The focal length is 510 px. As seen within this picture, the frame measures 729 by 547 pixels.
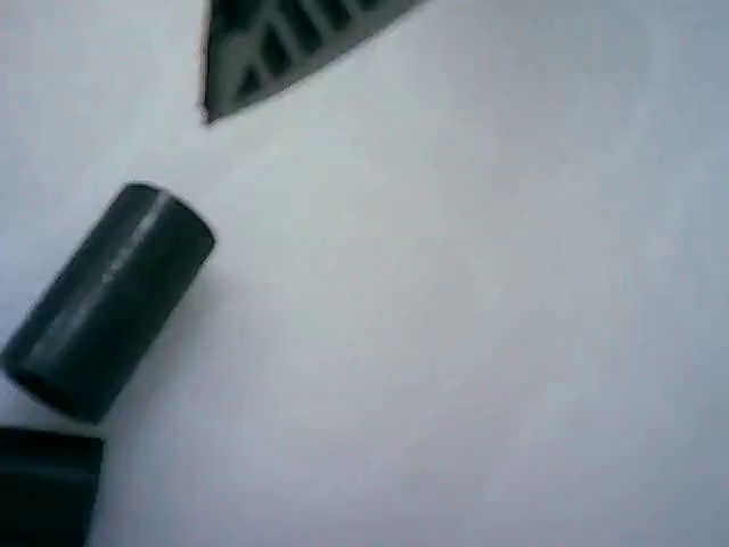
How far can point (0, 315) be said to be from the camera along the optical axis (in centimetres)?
20.4

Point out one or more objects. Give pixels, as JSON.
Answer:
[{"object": "dark sleeve", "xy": [108, 301]}]
